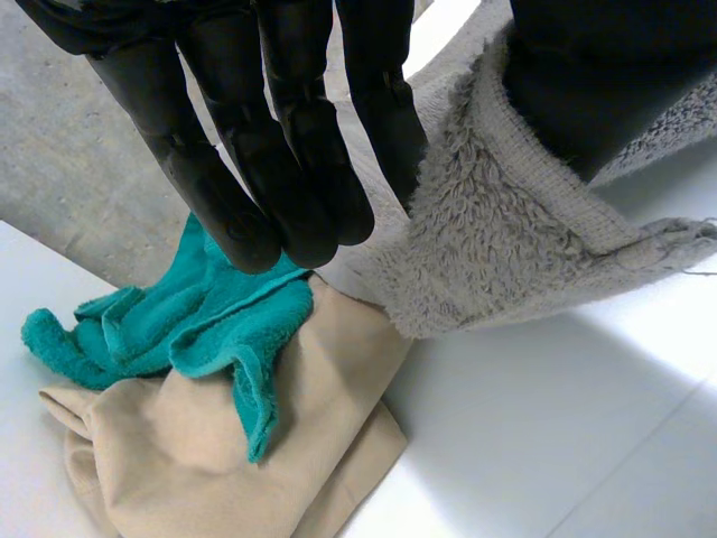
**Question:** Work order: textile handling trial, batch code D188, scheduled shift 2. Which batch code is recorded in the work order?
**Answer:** The batch code recorded in the work order is D188.

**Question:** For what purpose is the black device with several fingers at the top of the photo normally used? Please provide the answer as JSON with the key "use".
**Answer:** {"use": "grasping and handling objects"}

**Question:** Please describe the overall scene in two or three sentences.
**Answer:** A black robotic hand extends over a white surface, next to a fuzzy grey cloth on the right. A crumpled teal terry cloth lies on top of a smooth beige cloth at the lower left. A mottled grey surface resembling concrete is visible beyond the white surface at the upper left.

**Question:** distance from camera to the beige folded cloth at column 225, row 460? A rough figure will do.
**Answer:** 20 centimetres.

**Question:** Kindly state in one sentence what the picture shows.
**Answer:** The picture shows a black robotic hand above a white surface on which several cloths of different colours are lying.

